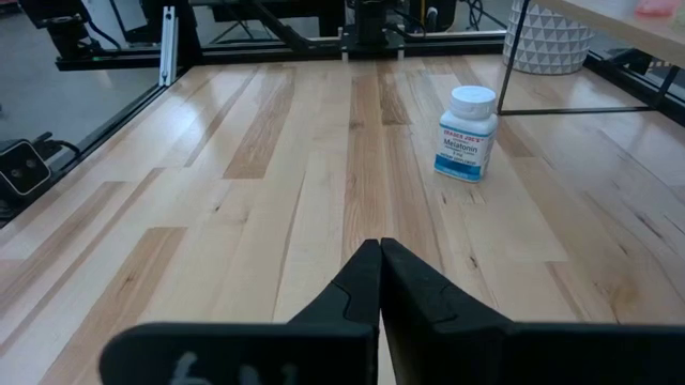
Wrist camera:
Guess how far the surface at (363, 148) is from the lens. 40.8 centimeters
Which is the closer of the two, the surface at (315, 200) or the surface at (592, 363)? the surface at (592, 363)
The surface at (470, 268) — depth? 26.2 centimeters
